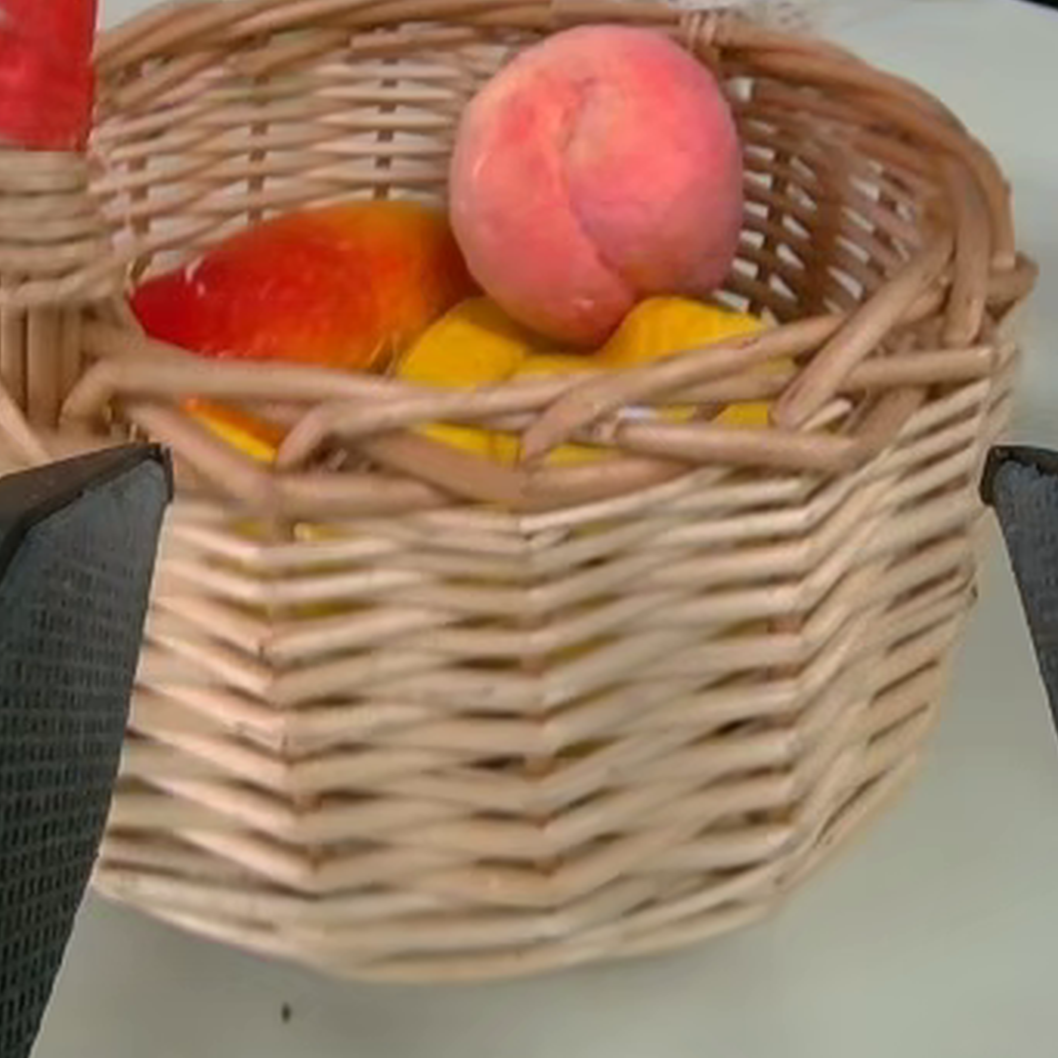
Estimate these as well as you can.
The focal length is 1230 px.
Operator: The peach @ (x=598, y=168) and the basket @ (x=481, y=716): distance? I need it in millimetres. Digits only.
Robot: 128
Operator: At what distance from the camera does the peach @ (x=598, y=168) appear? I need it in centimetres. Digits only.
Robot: 24.6
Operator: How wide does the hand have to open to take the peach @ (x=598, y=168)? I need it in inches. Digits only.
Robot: 2.5
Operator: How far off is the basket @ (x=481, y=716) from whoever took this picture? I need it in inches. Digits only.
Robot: 6.1
